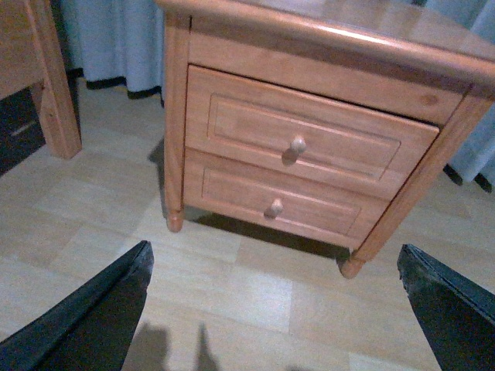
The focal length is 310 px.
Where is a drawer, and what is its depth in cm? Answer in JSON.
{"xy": [361, 150], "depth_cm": 46.0}
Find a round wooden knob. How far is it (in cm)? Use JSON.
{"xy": [298, 144], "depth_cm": 46.4}
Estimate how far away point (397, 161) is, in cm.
46.1
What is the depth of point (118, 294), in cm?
8.0
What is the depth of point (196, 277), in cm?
62.8
